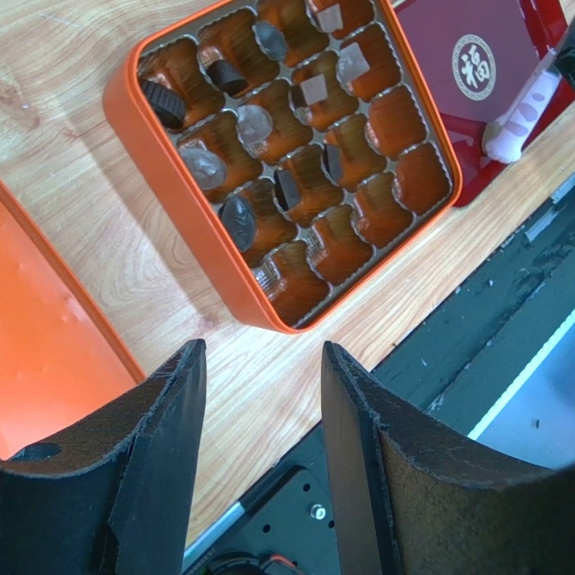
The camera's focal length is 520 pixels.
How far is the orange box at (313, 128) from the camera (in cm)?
35.1
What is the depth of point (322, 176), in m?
0.336
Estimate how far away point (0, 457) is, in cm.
28.5
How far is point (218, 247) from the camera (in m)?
0.297
